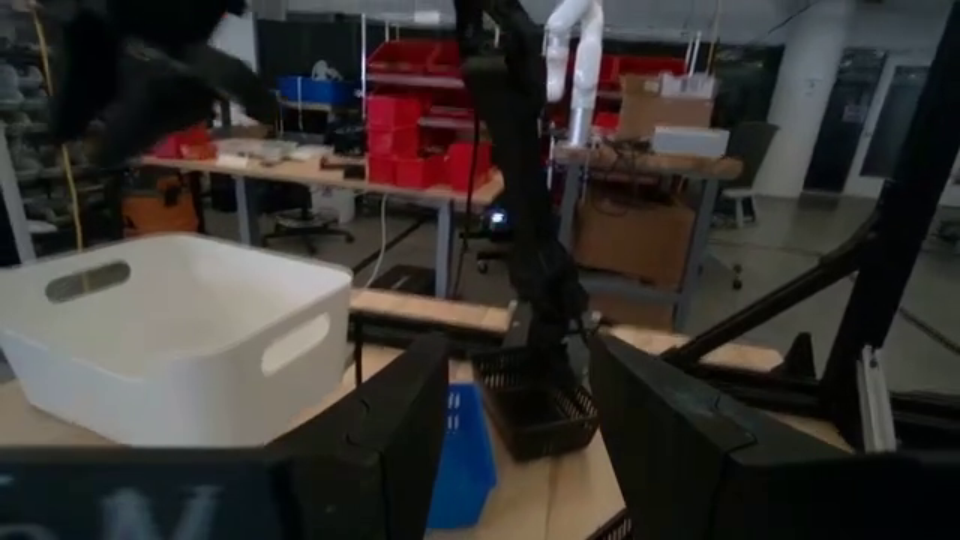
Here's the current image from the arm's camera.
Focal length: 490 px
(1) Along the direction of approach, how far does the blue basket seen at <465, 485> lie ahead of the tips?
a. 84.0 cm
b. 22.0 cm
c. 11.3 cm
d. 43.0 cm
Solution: b.
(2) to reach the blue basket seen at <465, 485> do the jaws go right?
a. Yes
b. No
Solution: b.
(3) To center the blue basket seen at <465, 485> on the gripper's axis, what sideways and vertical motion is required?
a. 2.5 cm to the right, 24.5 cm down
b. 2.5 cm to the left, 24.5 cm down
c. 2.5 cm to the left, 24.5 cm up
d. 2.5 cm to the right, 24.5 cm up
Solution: b.
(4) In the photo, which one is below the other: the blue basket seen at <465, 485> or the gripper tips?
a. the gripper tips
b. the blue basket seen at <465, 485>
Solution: b.
